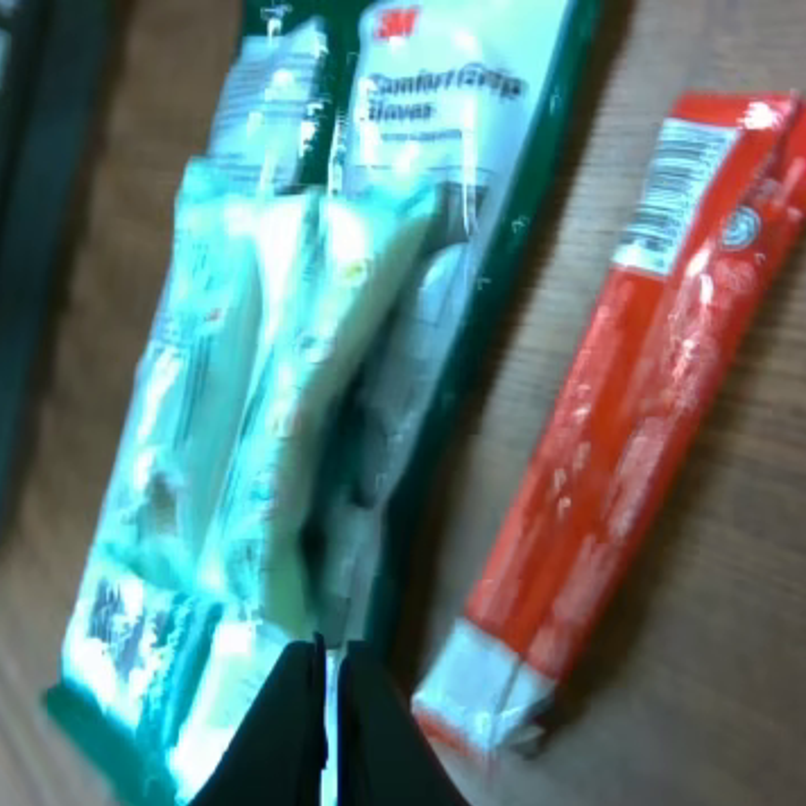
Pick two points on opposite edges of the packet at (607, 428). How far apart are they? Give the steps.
Real size: about 14.7 cm
Endpoints: (450, 743), (773, 97)
Size in the image = sqrt((773 - 450)^2 + (743 - 97)^2) = 722 px
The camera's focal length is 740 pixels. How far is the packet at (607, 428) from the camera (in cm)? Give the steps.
Depth = focal length * real size / size in the image = 740 * 14.7 / 722 = 15.1 cm
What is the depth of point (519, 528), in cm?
15.6
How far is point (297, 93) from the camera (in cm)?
22.2
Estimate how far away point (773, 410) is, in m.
0.14
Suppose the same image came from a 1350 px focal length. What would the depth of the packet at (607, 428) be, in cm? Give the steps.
Depth = focal length * real size / size in the image = 1350 * 14.7 / 722 = 27.5 cm
